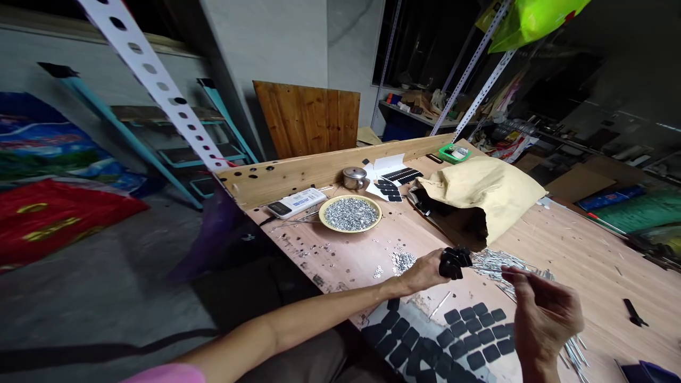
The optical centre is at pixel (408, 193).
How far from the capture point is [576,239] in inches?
32.53

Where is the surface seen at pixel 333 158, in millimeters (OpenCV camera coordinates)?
(-245, -150, 558)

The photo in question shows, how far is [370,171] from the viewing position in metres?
0.750

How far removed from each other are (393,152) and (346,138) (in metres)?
0.936

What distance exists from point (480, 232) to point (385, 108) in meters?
2.085

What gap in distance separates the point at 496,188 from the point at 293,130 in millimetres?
1307

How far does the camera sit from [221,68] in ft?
2.684

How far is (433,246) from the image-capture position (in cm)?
54.0

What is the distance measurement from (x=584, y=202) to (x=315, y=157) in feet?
11.716

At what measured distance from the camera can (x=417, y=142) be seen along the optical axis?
87.8 centimetres

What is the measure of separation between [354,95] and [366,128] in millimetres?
536

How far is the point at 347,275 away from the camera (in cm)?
41.5

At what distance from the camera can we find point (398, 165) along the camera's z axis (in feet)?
2.937

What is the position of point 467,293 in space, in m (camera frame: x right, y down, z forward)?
(0.158, 0.354, 0.459)

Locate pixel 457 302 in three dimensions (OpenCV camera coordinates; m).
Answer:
(0.123, 0.364, 0.429)

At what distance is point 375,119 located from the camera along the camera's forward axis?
2089 millimetres

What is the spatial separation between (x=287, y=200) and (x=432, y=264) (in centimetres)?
47.2

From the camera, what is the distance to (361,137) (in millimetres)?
1707

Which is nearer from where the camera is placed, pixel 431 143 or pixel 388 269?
pixel 388 269

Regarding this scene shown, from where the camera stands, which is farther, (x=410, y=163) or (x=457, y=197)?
(x=410, y=163)

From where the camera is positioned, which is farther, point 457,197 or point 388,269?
point 457,197

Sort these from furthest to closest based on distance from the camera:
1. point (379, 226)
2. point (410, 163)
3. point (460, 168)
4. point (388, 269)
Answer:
1. point (410, 163)
2. point (460, 168)
3. point (379, 226)
4. point (388, 269)

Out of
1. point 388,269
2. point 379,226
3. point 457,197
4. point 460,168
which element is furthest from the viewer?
point 460,168
